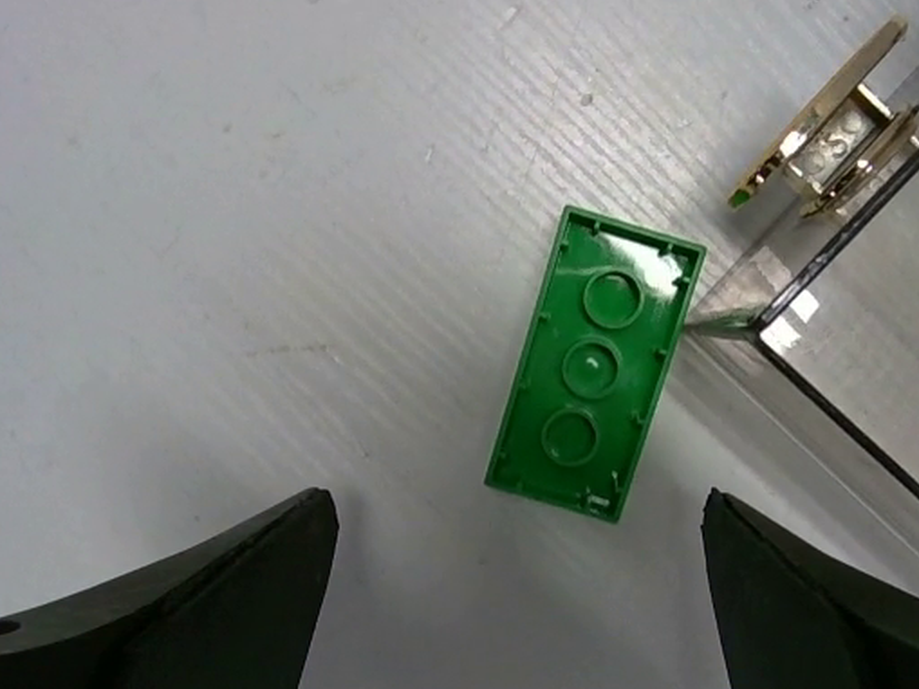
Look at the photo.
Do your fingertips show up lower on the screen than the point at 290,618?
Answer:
no
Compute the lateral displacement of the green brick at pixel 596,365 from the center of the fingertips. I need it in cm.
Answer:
1.7 cm right
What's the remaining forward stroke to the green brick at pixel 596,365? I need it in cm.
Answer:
2.9 cm
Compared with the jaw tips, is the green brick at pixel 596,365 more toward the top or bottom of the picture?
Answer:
top
